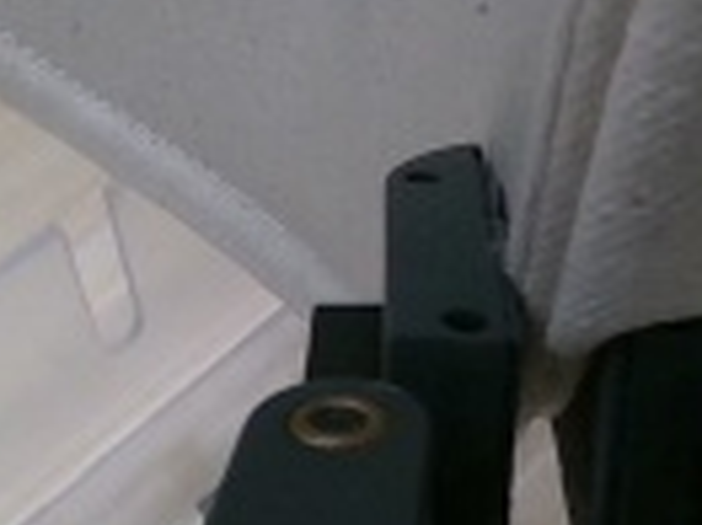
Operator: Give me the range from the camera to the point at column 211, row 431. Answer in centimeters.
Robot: 25.7
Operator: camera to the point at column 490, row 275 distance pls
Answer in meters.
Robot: 0.093
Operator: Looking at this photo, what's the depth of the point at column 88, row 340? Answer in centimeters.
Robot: 23.4
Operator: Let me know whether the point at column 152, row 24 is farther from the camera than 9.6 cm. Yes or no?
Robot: Yes
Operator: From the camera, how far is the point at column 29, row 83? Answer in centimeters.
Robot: 17.6
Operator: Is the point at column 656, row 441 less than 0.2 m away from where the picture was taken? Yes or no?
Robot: Yes
